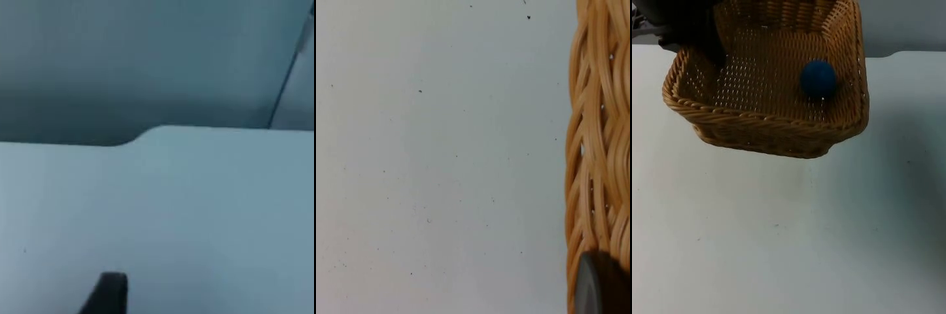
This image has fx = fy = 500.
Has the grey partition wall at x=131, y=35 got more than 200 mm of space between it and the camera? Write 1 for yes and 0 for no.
1
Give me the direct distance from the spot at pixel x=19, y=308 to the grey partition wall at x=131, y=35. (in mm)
259
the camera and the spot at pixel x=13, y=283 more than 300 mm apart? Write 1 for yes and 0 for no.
1
